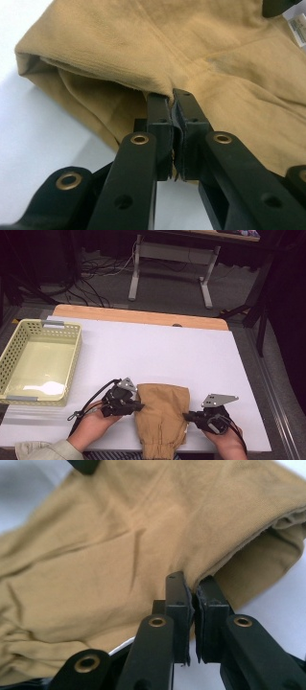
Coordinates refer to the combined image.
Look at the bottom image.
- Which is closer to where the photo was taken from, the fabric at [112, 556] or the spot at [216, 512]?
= spot at [216, 512]
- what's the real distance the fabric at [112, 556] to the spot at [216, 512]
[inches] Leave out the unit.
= 2.9
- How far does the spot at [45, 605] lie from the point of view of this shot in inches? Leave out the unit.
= 4.9
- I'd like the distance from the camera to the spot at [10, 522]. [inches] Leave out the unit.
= 8.7
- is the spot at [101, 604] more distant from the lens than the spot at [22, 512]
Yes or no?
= No.
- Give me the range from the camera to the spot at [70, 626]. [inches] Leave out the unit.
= 4.7
